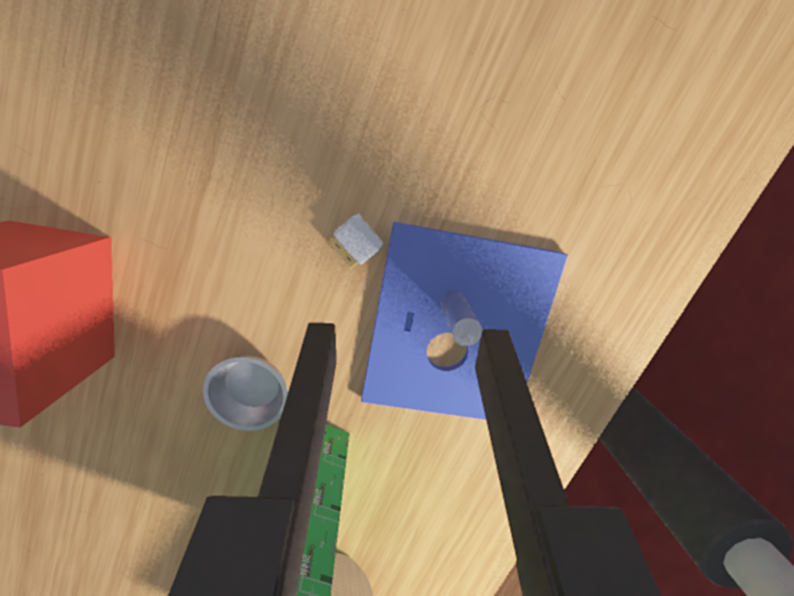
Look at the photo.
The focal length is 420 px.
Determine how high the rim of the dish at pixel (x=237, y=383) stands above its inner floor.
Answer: 17 millimeters
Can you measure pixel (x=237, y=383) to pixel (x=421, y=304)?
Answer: 167 millimeters
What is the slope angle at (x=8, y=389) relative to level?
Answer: 0 degrees
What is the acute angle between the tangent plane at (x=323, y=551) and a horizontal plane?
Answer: 90 degrees
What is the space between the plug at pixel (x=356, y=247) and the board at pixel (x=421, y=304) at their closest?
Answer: 5 millimeters
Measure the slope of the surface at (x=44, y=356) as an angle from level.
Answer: 90 degrees
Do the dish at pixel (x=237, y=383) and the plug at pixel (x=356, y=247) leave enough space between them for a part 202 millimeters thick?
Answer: no
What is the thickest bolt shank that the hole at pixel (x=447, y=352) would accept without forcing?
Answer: 35 millimeters
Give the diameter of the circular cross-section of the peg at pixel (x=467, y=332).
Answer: 20 millimeters
